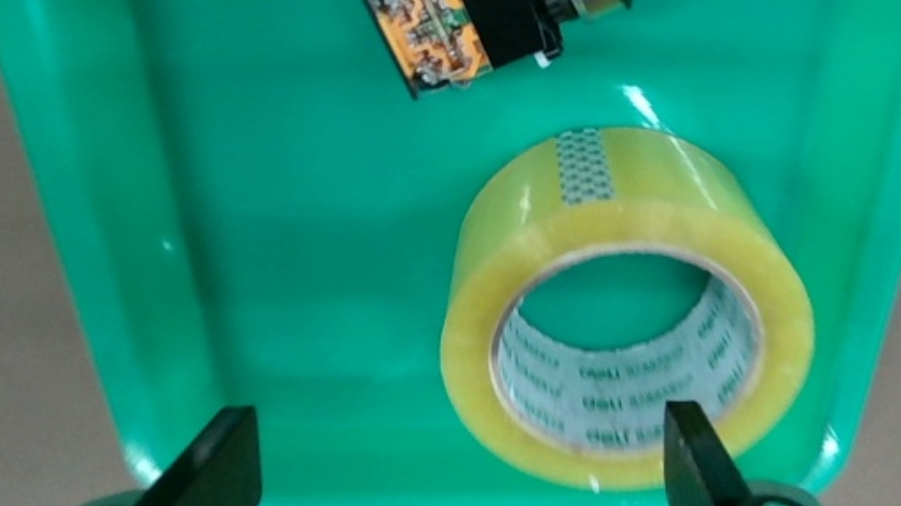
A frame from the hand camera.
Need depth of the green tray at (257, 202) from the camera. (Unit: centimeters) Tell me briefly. 23.5cm, roughly.
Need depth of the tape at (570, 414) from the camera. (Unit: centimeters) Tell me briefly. 23.4cm, roughly.
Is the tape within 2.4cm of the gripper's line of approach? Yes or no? No.
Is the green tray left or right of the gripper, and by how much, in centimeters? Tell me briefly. For the green tray: 7.6cm to the left.
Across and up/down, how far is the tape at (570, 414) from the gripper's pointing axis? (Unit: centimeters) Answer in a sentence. Move the gripper 3.2cm to the right and 3.2cm down.
